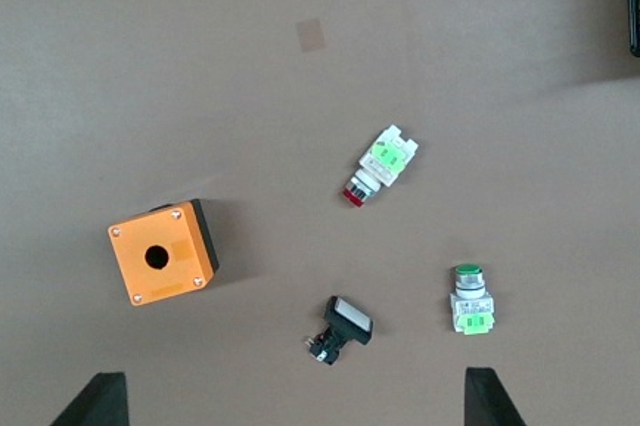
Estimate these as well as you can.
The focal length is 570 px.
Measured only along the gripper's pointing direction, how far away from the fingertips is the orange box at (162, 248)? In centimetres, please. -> 35.3
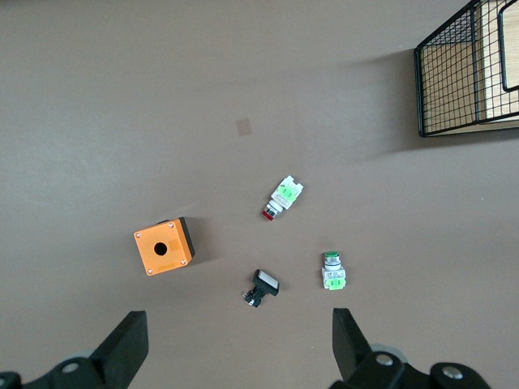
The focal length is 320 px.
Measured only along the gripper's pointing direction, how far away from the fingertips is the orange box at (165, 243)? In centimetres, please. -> 34.9
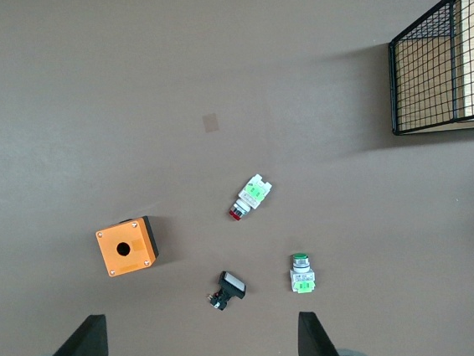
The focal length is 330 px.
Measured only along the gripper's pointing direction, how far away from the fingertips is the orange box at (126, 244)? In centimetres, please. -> 35.3
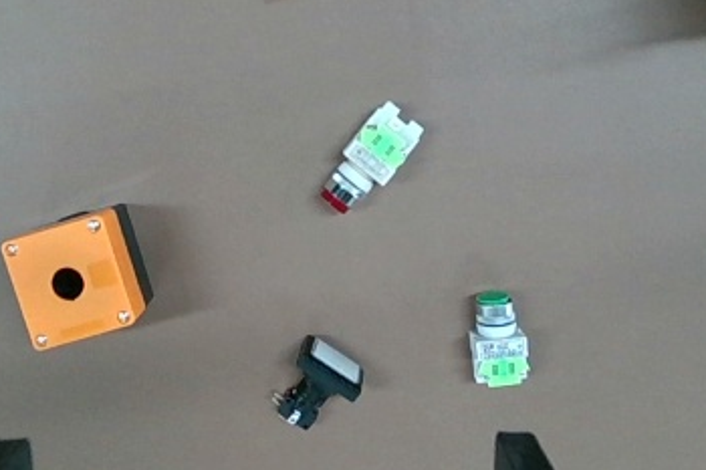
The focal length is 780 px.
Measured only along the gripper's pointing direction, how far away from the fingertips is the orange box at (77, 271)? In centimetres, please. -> 35.5
